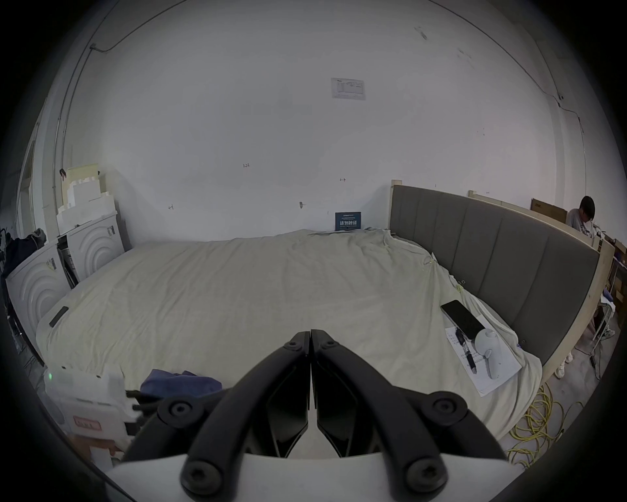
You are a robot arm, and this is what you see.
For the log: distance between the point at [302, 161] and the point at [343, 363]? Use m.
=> They're about 1.180 m apart.
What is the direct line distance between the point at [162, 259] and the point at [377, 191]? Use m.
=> Roughly 1.417 m in a straight line.
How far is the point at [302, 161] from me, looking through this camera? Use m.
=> The point at [302, 161] sits about 1.077 m away.
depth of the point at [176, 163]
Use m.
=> Around 0.985 m.
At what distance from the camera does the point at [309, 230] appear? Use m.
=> Its depth is about 1.209 m.
